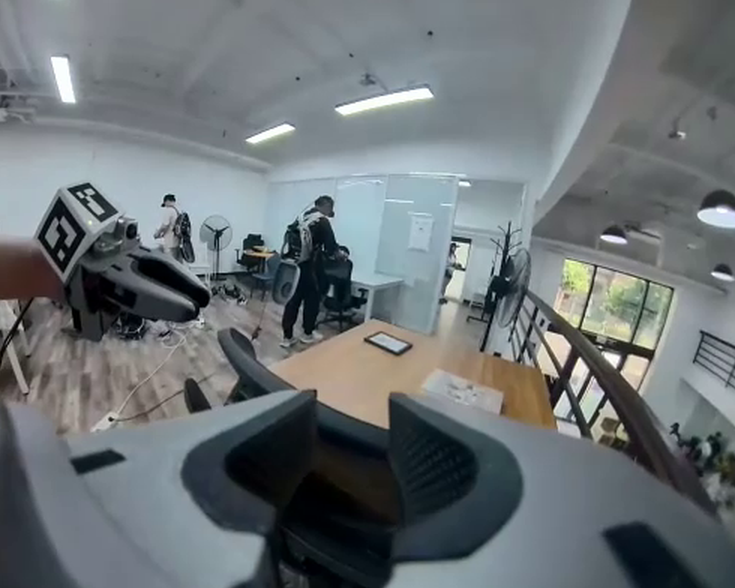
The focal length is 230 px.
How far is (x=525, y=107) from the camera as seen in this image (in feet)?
7.22

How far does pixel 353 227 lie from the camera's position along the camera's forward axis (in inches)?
149.31

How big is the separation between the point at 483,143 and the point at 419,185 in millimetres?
1121

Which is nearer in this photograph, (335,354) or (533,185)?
(335,354)

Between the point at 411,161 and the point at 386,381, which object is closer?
the point at 386,381

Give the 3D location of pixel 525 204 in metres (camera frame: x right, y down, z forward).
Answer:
(2.091, -1.153, 2.509)

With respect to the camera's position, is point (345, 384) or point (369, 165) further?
point (369, 165)

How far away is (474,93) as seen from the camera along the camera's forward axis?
2.32 meters

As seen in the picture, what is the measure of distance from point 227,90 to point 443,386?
16.209 feet

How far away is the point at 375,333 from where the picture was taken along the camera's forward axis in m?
1.27

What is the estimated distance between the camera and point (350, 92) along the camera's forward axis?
2711mm

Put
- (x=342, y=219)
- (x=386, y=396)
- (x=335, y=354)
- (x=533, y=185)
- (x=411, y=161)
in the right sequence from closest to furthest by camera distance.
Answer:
(x=386, y=396), (x=335, y=354), (x=533, y=185), (x=411, y=161), (x=342, y=219)

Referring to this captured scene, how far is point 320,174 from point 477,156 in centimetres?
282.8

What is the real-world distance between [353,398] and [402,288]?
9.403 ft

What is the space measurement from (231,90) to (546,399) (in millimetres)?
5231

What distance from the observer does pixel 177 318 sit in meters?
0.20

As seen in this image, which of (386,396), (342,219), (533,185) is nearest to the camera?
(386,396)

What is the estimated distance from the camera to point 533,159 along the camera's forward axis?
7.672 ft

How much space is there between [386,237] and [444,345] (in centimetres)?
260.6

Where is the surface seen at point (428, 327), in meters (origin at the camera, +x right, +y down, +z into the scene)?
(0.928, 0.520, 3.388)

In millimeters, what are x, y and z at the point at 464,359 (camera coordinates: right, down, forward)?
(487, 331, 1075)

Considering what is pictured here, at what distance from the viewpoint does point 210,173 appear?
12.000 feet

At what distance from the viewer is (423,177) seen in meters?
3.11
